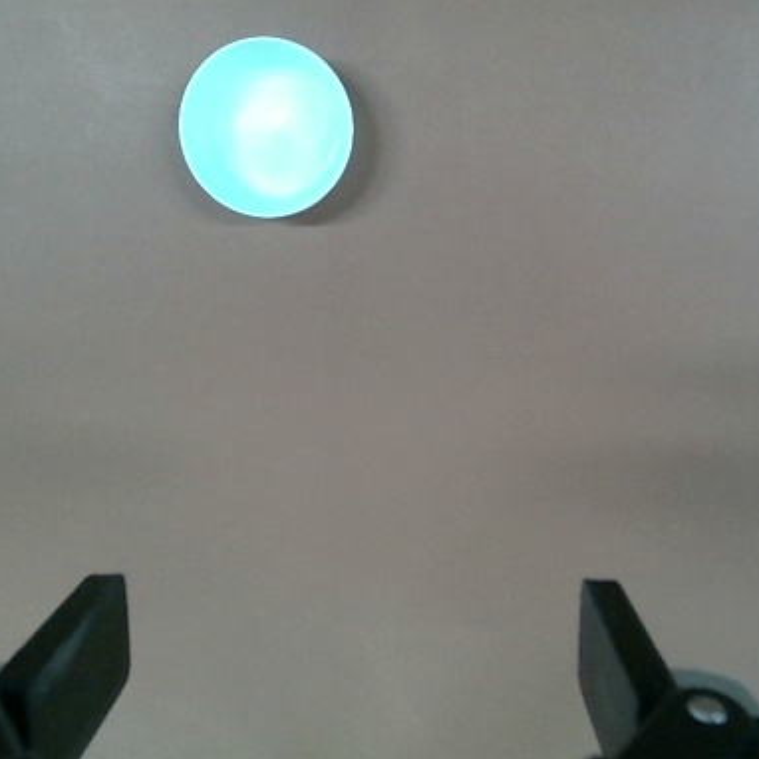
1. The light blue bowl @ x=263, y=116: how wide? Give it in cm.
11.9cm
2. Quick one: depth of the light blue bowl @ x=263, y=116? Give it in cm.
55.2cm
